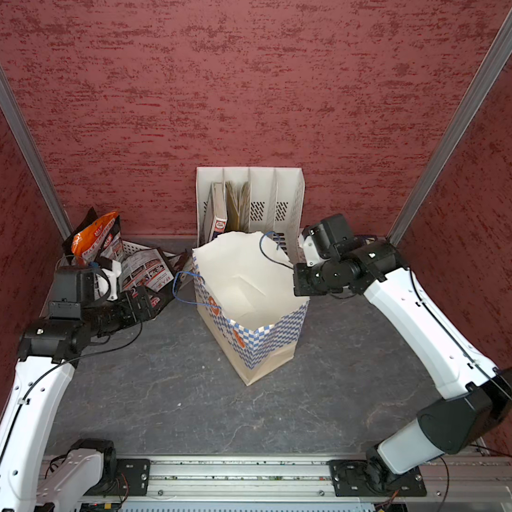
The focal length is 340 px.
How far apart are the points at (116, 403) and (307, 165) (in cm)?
87.5
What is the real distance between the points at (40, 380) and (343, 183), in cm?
100.9
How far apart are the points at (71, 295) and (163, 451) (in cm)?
47.8
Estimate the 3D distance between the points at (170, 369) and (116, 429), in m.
0.193
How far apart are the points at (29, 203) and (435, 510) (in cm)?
127.5
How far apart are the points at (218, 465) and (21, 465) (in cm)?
50.7
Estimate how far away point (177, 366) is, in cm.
92.4
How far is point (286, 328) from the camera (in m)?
0.773
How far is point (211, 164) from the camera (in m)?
1.040
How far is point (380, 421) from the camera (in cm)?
84.4
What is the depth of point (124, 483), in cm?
73.9
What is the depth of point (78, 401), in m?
0.863
